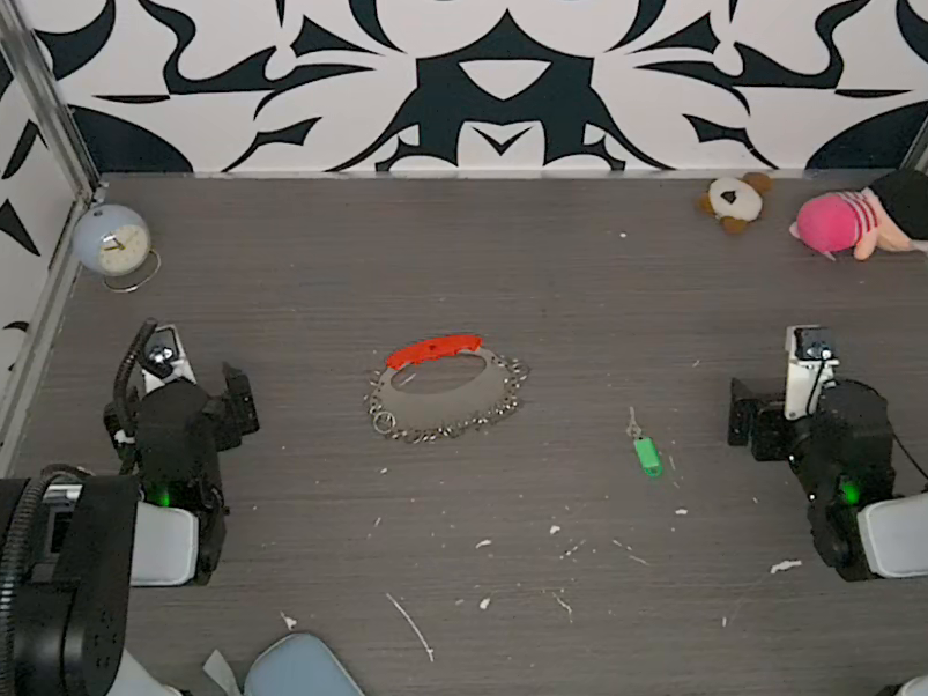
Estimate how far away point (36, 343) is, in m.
1.125
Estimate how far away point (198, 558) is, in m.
0.709
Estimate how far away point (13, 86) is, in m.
1.115
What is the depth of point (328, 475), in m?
0.955
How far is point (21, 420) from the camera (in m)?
1.034
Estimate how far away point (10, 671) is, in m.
0.450
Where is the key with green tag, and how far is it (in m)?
(647, 452), 0.973 m
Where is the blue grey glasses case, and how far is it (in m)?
(298, 689), 0.787 m
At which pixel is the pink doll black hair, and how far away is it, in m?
(903, 209), 1.120 m
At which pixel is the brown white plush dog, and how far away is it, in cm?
(734, 204), 118.2 cm
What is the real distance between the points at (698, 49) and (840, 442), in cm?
58.2
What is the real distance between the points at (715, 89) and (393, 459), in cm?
65.1
